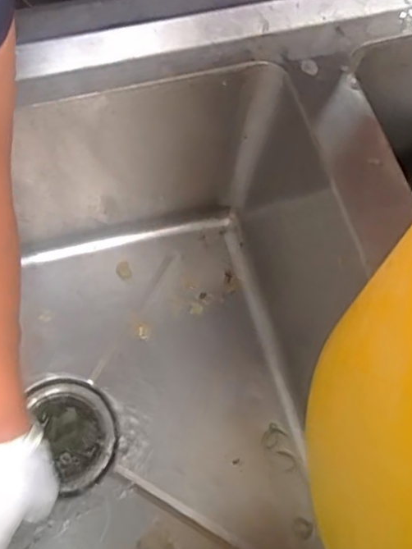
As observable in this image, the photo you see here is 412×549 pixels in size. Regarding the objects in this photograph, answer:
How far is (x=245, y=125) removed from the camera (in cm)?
50.0

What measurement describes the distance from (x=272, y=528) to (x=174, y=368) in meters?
0.181

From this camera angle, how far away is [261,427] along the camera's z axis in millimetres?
580

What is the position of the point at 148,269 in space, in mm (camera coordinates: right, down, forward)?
(-66, -5, 634)

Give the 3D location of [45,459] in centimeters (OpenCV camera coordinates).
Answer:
(-13.3, 15.4, 44.9)

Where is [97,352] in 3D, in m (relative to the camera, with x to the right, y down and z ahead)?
(-0.118, 0.085, 0.596)

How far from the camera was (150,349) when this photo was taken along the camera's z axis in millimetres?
600

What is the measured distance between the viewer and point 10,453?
1.401 ft

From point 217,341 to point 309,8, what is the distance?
326 mm

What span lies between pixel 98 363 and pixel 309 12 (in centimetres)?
38.4

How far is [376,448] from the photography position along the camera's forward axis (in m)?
0.202

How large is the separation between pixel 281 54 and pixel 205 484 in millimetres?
394

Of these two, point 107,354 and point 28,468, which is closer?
point 28,468

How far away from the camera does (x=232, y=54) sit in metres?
0.450

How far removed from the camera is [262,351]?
60.0 centimetres

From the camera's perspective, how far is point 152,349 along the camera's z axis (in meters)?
0.601

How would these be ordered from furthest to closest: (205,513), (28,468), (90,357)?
(90,357), (205,513), (28,468)

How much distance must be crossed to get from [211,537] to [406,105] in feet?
1.509

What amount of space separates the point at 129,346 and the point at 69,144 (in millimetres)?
227

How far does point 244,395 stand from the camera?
58.3 centimetres

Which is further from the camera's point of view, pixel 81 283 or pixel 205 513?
pixel 81 283

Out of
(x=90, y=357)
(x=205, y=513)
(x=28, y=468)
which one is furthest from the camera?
(x=90, y=357)

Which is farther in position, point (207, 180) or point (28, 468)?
point (207, 180)
